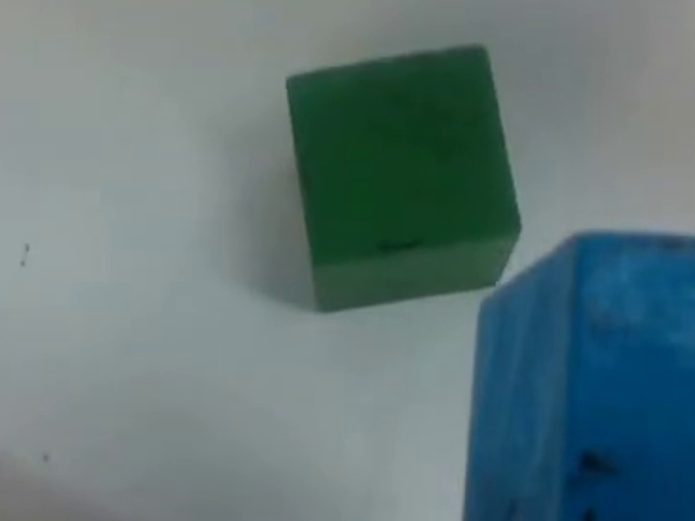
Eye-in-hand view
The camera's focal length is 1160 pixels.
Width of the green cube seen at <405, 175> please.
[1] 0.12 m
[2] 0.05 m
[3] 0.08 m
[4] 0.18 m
[2] 0.05 m
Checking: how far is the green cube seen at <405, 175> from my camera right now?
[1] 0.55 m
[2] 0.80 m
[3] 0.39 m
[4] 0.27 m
[4] 0.27 m
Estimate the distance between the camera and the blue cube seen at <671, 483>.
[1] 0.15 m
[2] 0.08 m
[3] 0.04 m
[2] 0.08 m
